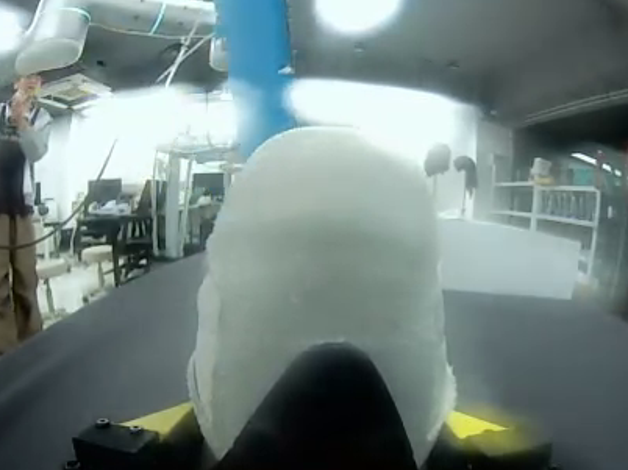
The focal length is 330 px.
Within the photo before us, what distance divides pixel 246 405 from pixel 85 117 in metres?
5.956

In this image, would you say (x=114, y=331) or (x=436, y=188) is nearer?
(x=114, y=331)

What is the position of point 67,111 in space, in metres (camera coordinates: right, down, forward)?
(-4.058, -2.291, 4.135)

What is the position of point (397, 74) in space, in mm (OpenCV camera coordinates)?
(1195, -2418, 4364)

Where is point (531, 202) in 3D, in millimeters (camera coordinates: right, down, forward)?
(3017, -585, 3887)

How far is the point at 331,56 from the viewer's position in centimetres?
426.7

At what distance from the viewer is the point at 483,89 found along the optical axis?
3982mm

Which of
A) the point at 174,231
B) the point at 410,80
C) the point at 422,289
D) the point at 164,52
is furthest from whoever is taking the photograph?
the point at 410,80

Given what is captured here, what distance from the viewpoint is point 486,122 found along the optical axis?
4620 mm

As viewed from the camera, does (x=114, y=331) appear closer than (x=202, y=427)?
No

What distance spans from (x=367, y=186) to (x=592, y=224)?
3581 mm

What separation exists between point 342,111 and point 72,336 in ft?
15.523

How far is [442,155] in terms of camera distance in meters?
4.432

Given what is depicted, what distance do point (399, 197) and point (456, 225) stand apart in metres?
0.365

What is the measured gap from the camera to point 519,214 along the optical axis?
13.175 feet

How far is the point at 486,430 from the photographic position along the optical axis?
74 millimetres

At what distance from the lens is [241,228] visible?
0.259 ft

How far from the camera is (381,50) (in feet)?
12.533

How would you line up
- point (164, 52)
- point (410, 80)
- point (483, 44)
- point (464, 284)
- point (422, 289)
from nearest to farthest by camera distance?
point (422, 289) < point (464, 284) < point (483, 44) < point (164, 52) < point (410, 80)

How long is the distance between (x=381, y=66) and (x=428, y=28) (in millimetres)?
1245

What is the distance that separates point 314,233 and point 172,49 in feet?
16.504

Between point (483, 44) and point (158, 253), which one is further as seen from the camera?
point (483, 44)

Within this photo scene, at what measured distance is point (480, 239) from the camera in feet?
1.330
